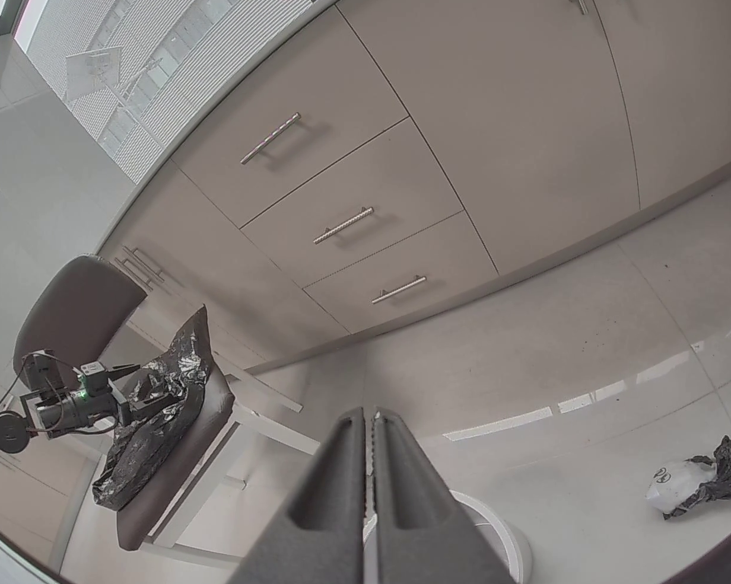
Prompt: i need the depth for the spot at pixel (161,296)
Response: 87 cm

Prompt: Depth estimate for the spot at pixel (283,279), please.
Response: 77 cm

Prompt: What's the depth to the spot at pixel (426,254)?
Response: 68 cm

Prompt: Find the distance between the spot at pixel (340,28) and the camera.
Response: 36 cm

Prompt: If you measured straight from the spot at pixel (426,254) to the spot at pixel (161,296) with a ruler, what would you get?
Response: 82 cm

Prompt: Okay, the spot at pixel (110,176) versus the spot at pixel (362,204): which one's closer to the camera?
Response: The spot at pixel (362,204)

Prompt: How far is the spot at pixel (387,391) from where the picture was taken?
Response: 85 cm

